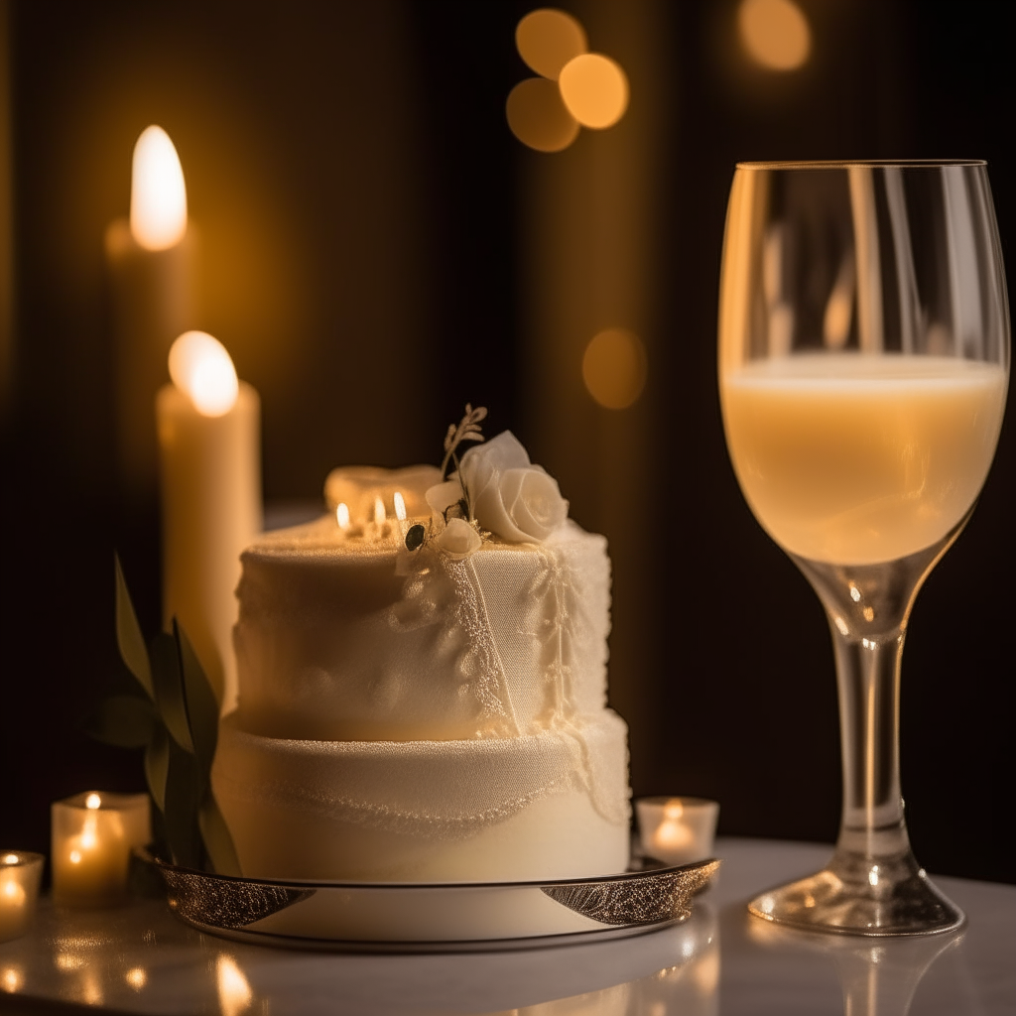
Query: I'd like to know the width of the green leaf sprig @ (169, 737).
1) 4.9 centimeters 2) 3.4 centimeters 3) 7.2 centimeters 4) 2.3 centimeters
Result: 1)
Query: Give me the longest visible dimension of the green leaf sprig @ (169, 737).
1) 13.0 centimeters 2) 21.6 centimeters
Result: 1)
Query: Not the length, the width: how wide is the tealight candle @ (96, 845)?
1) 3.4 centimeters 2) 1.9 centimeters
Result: 1)
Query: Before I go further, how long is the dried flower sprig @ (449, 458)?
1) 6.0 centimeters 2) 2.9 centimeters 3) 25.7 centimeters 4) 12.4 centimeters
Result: 1)
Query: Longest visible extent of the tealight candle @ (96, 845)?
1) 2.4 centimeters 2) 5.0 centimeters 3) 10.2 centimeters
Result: 2)
